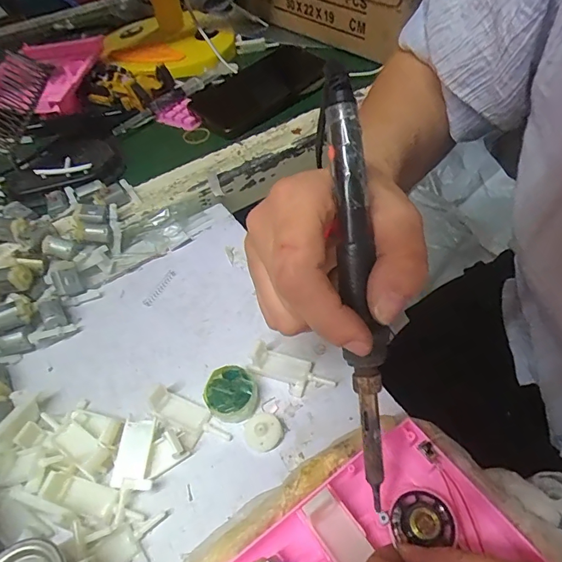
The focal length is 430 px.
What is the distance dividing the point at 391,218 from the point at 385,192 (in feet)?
0.05

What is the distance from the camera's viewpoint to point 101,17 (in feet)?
2.52

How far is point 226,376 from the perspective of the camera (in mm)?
281

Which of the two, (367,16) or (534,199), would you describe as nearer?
(534,199)

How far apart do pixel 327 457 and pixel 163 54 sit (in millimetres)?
543

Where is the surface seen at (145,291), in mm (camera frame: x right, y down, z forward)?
(-109, 9, 350)

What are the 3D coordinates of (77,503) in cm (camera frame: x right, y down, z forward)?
(-11.7, 12.8, 24.9)

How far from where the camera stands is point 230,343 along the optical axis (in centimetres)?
31.4

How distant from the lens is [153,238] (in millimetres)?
380

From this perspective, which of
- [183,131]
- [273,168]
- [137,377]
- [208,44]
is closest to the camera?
[137,377]

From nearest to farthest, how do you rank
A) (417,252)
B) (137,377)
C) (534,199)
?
(417,252)
(534,199)
(137,377)

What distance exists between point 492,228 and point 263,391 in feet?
2.55

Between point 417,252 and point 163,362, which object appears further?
point 163,362

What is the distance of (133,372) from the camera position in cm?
30.5

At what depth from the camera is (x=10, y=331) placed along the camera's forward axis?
1.024ft

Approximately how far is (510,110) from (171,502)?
31.8cm

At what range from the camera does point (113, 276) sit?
1.191 feet

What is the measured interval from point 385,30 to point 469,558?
1.825ft

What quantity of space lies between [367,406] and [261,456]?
0.10 metres

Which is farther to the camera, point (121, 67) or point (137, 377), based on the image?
point (121, 67)

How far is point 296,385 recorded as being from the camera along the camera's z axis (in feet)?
0.94

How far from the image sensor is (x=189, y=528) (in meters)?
0.24

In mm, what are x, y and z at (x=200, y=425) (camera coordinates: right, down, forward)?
(-51, 92, 274)
